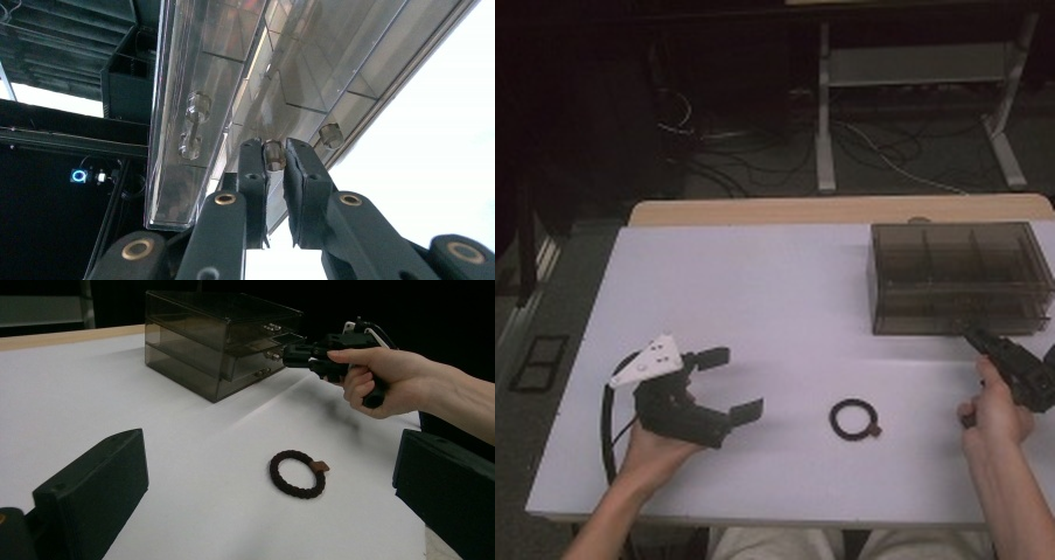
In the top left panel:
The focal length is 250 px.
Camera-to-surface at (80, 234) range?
In camera coordinates, the surface at (80, 234) has a depth of 4.1 feet.

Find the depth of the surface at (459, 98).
The surface at (459, 98) lies at roughly 0.3 feet from the camera.

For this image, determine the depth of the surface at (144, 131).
Seen from the camera, the surface at (144, 131) lies at a depth of 5.2 feet.

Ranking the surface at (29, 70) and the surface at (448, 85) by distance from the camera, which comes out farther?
Depth comparison of the surface at (29, 70) and the surface at (448, 85): the farther is the surface at (29, 70).

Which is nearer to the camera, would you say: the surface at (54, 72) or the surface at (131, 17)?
From the camera's viewpoint, the closer of the surface at (54, 72) and the surface at (131, 17) is the surface at (131, 17).

